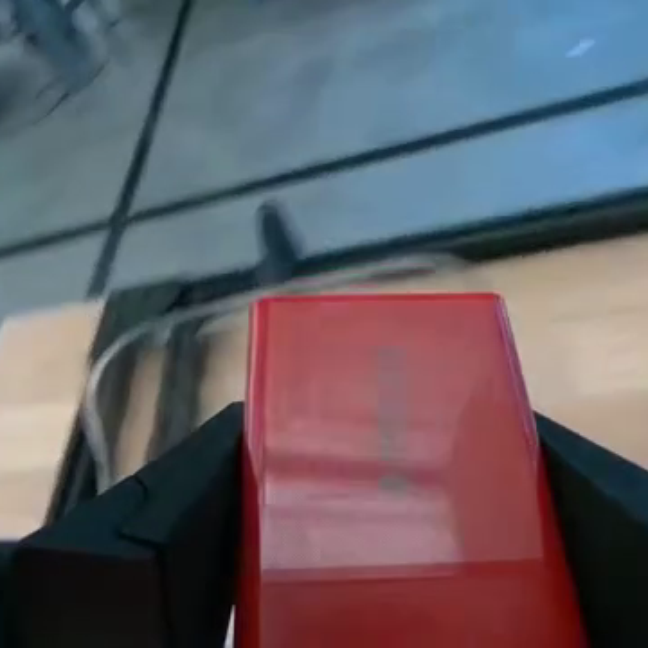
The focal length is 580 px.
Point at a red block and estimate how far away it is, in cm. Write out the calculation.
Position in the image: (402, 555)
Opposite edges: (245, 470), (542, 470)
Size in the image = 542 - 245 = 297 px
Real size: about 4.4 cm
Distance = focal length * real size / size in the image = 580 * 4.4 / 297 = 8.6 cm
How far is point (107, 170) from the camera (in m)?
2.307
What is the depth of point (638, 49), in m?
1.772
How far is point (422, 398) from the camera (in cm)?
9.3
